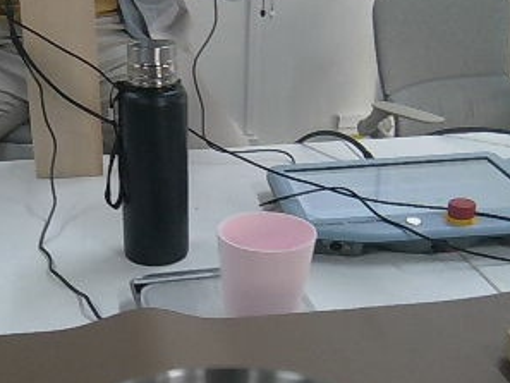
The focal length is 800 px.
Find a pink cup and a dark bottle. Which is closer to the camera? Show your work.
Pink cup: at (267, 246), depth ≈ 62.1 cm
Dark bottle: at (151, 95), depth ≈ 77.7 cm
Compare the depths: 62.1 < 77.7
Closer to the camera: pink cup
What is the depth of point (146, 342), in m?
0.499
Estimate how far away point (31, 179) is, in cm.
110.4
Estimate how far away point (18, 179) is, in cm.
110.6
